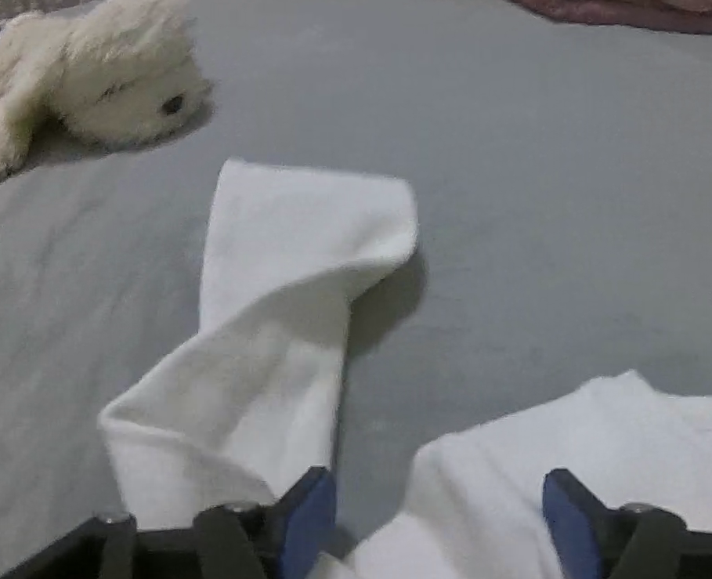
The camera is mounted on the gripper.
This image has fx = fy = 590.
Between the point at column 91, row 303 and the point at column 572, row 171, how much farther out is the latter?
a. 2.0 inches
b. 3.7 inches

b

Between the point at column 598, row 244 and the point at column 582, row 171, how much farther out is the latter?
a. 2.8 inches
b. 0.9 inches
c. 1.5 inches
d. 0.5 inches

a

Between the point at column 260, row 528 and the point at column 390, row 199, how much farther out is the latter?
a. 6.6 inches
b. 3.6 inches

a

Between the sleeve cuff at column 316, row 212 and the grey bed at column 521, row 165, how much farther out is the latter?
a. 0.8 inches
b. 3.7 inches
c. 1.7 inches
d. 0.4 inches

b

What distance separates the point at column 29, row 534 from the camera?
a. 6.3 inches
b. 2.4 inches
c. 3.9 inches

a

From the grey bed at column 521, row 165, how far is the point at column 572, row 171?
a. 1.3 inches
b. 5.3 inches
c. 2.7 inches
d. 10.6 inches

a

